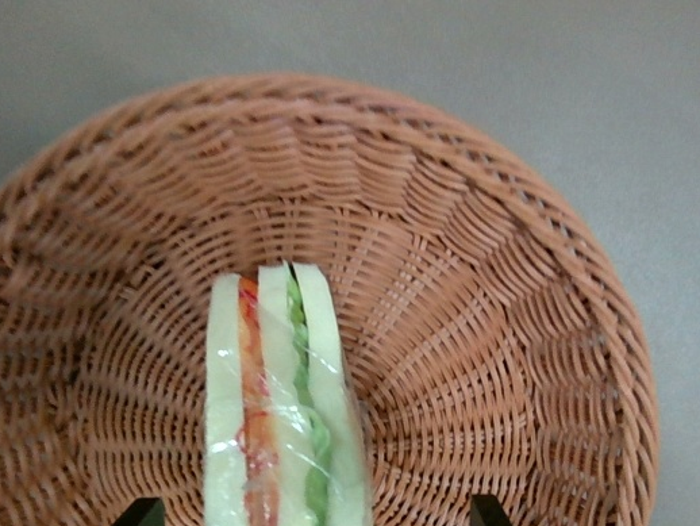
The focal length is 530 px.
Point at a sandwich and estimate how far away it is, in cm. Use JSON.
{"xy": [287, 461], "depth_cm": 16.3}
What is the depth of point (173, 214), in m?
0.22
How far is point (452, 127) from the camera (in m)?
0.18
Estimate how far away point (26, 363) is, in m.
0.22
